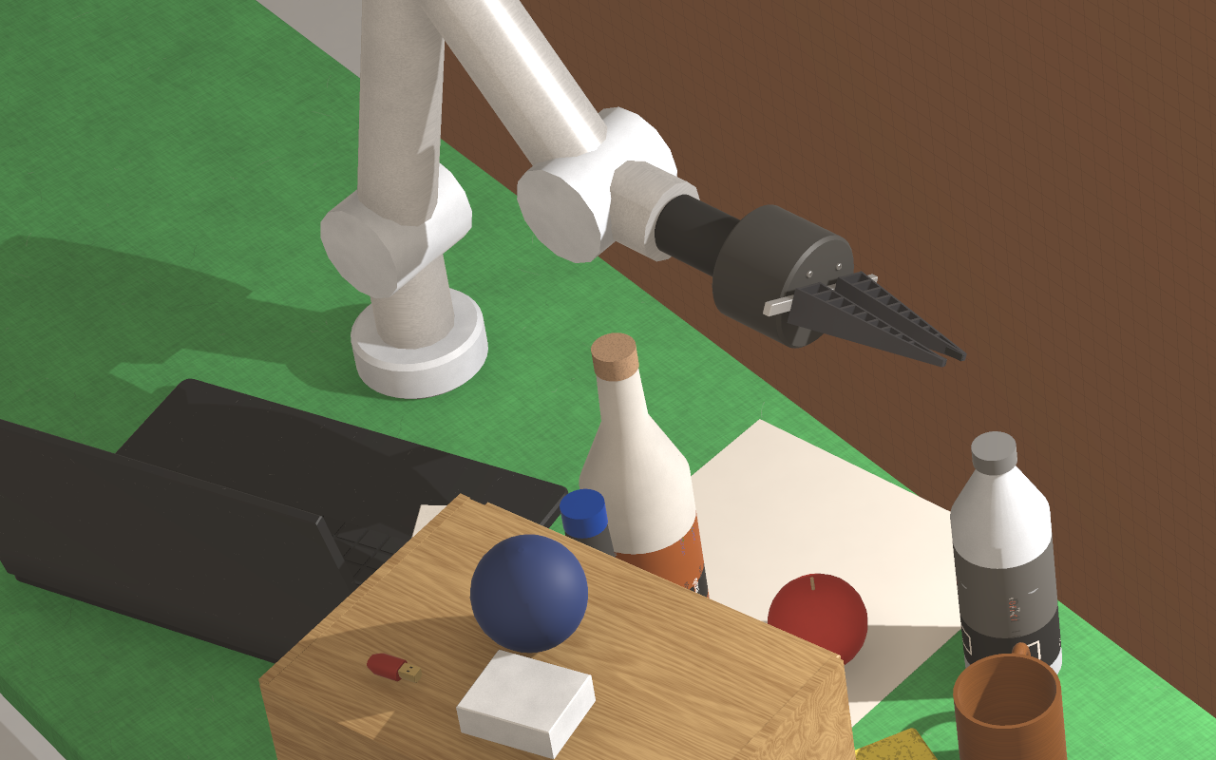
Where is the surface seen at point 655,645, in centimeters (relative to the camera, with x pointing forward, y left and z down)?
(277.1, -2.9, 16.3)

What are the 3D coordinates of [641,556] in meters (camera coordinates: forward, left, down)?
(3.049, -0.023, 0.119)

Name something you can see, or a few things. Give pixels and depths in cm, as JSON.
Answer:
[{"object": "bottle", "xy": [1004, 559], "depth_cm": 303.2}, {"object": "plug", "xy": [393, 668], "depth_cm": 276.9}]

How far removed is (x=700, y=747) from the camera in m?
2.70

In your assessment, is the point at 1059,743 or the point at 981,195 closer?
the point at 1059,743

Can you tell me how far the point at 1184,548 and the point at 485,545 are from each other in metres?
1.04

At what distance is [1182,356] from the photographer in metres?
3.59

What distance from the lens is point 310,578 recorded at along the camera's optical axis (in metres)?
3.08

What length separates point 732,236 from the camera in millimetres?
3087

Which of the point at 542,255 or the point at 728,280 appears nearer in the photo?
the point at 728,280

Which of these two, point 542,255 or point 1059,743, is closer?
point 1059,743

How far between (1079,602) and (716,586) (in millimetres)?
778

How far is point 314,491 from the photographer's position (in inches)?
132.04

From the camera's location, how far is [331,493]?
3.35 meters

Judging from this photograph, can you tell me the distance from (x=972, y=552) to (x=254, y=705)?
0.54 metres

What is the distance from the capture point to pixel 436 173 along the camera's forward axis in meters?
3.34

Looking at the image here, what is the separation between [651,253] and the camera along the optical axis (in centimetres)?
315.8

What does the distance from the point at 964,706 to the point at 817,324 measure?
27.6 centimetres
